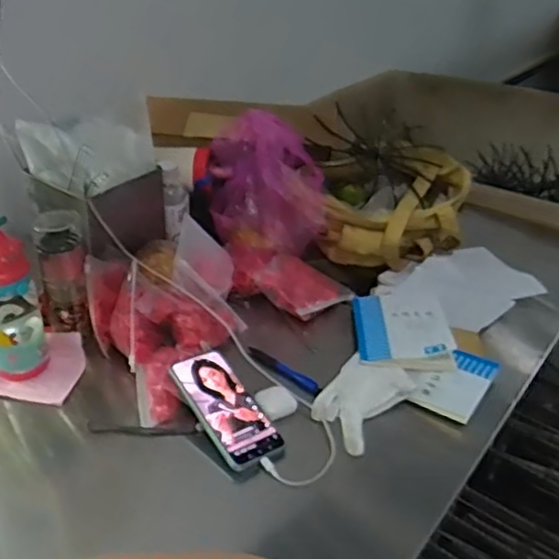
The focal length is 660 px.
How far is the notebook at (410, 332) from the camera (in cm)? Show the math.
Edges: (355, 333), (452, 333)
True size across the view ≈ 13.8 cm
Size in pixels = 452 - 355 = 97 px
Distance = focal length · true size / size in pixels = 660 · 13.8 / 97 = 93.9 cm
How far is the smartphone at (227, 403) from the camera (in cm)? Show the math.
Edges: (186, 358), (258, 461)
True size across the view ≈ 15.2 cm
Size in pixels = √((258 - 186)² + (461 - 358)²) = 126 px
Distance = focal length · true size / size in pixels = 660 · 15.2 / 126 = 79.6 cm
